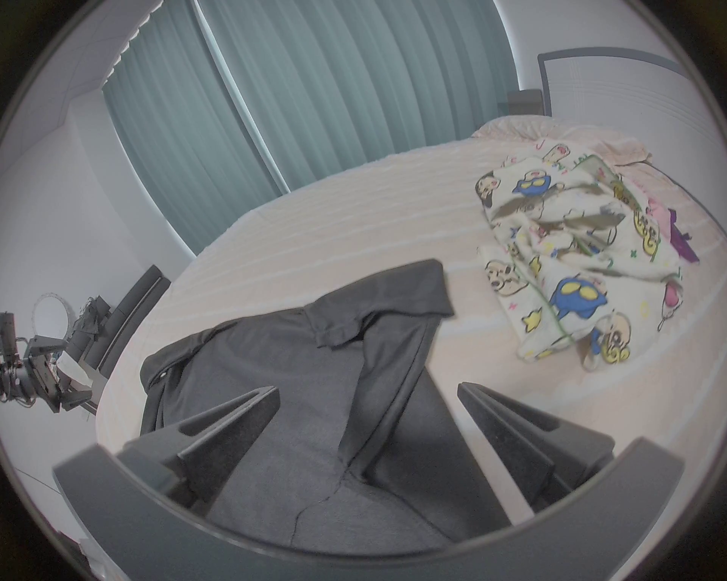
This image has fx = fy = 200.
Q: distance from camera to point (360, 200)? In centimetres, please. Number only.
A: 48.2
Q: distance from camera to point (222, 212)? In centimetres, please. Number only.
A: 153.4
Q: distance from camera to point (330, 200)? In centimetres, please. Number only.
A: 58.2
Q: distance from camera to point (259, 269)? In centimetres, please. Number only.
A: 39.8
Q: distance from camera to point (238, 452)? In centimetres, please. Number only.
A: 5.2
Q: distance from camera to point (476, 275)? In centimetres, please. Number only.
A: 19.0
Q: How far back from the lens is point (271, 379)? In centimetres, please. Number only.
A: 17.9
